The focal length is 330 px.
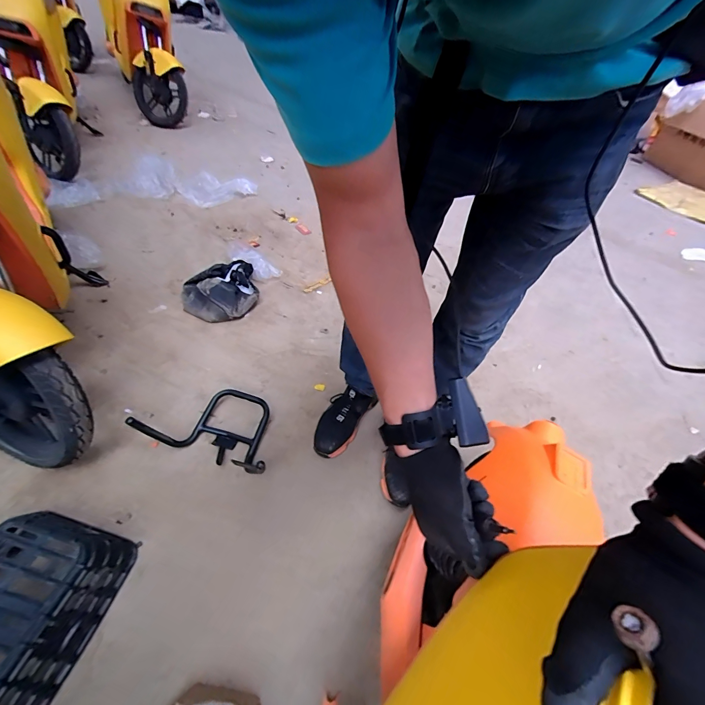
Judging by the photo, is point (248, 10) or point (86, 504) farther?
point (86, 504)

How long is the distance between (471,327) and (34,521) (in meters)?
0.922

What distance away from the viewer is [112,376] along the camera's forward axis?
0.997 meters

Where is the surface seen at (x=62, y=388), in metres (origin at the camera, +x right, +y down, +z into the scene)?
(-0.563, 0.070, 0.639)

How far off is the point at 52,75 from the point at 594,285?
2758 mm

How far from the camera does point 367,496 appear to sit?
0.816 m

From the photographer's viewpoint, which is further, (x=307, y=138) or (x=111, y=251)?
(x=111, y=251)

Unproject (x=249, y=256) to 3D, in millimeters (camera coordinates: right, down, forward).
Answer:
(-415, -389, 1327)

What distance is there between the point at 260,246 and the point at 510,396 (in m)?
1.206

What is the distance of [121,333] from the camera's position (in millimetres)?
1109

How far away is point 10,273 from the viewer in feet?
2.255

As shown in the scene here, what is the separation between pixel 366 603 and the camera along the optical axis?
0.687m

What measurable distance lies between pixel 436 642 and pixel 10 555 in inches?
30.85

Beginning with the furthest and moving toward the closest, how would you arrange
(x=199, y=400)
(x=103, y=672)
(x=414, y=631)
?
(x=199, y=400), (x=103, y=672), (x=414, y=631)

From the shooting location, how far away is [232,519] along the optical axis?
0.772 m

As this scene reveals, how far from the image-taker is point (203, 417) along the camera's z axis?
35.17 inches

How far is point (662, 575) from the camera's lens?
0.172 m

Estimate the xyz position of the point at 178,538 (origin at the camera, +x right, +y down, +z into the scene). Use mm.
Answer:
(-391, 419, 739)

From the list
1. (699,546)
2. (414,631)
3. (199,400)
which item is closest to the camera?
(699,546)

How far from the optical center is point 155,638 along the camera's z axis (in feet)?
2.073

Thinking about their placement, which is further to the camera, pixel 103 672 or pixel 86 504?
pixel 86 504

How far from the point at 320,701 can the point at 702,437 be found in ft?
4.109

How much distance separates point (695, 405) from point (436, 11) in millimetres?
1390
